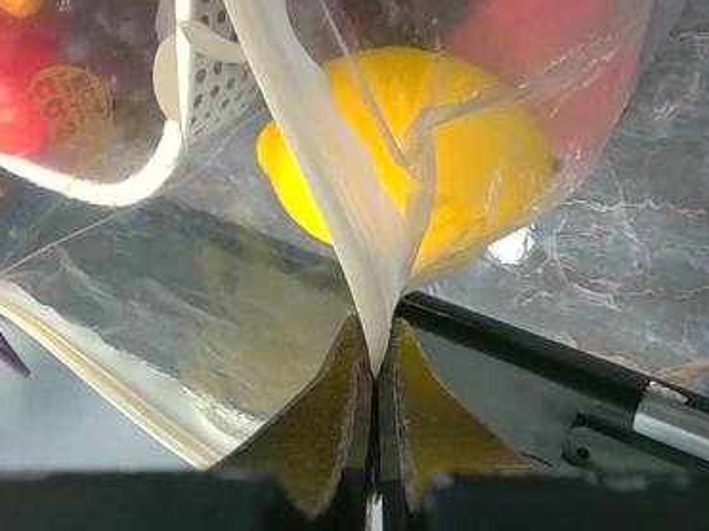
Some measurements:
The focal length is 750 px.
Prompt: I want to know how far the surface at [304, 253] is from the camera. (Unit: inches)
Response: 16.6in or so.

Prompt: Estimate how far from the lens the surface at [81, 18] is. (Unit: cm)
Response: I'd say 32.0cm.

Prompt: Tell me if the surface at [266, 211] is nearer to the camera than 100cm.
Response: Yep.

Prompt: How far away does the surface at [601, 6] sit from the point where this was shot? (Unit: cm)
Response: I'd say 26.8cm.

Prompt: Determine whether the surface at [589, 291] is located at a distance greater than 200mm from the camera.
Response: Yep.

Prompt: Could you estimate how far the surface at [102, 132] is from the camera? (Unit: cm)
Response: Close to 35.1cm.

